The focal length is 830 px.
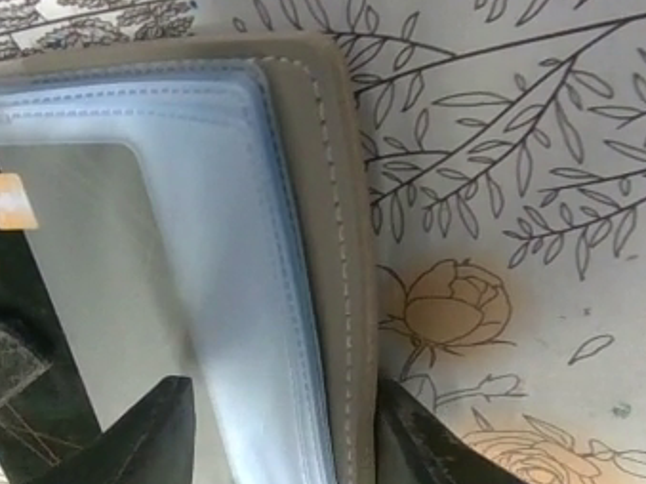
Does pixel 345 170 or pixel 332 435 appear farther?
pixel 332 435

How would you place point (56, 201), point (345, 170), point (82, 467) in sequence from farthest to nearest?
1. point (56, 201)
2. point (345, 170)
3. point (82, 467)

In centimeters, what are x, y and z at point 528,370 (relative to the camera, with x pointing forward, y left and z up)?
(13.4, -3.3, -2.1)

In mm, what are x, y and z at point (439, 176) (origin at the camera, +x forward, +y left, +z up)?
(120, -16, 9)

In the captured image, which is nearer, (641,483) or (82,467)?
(82,467)

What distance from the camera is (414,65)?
4.41 inches

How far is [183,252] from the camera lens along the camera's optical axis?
135 millimetres

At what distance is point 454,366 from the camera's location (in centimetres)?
14.0

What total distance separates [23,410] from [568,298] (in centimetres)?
11.5

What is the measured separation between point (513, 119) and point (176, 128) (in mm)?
47

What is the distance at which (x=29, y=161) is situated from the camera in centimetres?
13.5

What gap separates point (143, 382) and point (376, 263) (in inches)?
2.20

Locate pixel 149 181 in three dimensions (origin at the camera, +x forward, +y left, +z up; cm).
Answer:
(12.9, 2.7, 0.9)

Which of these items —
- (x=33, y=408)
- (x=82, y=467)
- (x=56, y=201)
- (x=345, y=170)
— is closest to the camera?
(x=82, y=467)

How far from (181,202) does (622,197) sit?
6.4 centimetres

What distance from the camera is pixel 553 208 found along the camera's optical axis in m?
0.117

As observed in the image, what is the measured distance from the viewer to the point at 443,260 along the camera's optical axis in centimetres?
12.8

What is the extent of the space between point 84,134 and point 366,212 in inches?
1.79

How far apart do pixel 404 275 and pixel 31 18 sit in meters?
0.072

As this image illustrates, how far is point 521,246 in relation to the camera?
122 mm

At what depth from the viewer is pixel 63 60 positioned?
0.435ft

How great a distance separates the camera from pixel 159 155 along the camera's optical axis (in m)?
0.125

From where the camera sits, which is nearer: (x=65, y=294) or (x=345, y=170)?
(x=345, y=170)
